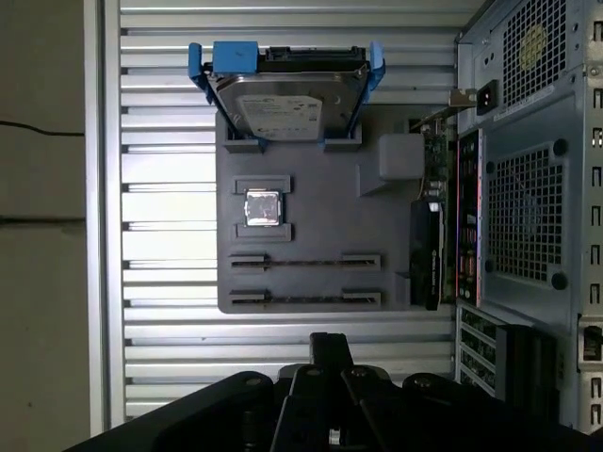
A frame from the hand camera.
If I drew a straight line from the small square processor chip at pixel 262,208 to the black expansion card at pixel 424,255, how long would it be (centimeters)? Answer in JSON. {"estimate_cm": 15.4}
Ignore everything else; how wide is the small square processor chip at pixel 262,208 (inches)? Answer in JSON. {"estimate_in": 1.4}
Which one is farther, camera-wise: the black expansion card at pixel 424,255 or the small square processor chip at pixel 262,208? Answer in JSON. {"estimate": "small square processor chip"}
